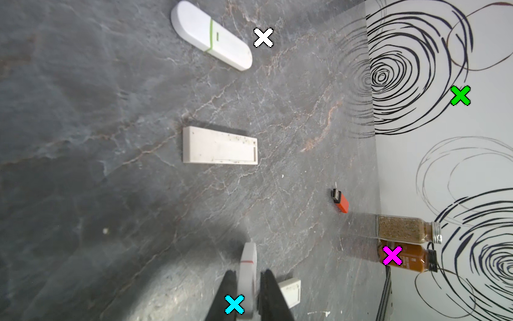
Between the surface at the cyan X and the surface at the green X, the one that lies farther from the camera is the surface at the green X.
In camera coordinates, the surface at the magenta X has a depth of 48.6 centimeters.
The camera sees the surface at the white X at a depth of 17.4 centimeters.
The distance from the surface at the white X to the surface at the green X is 57.1 centimeters.
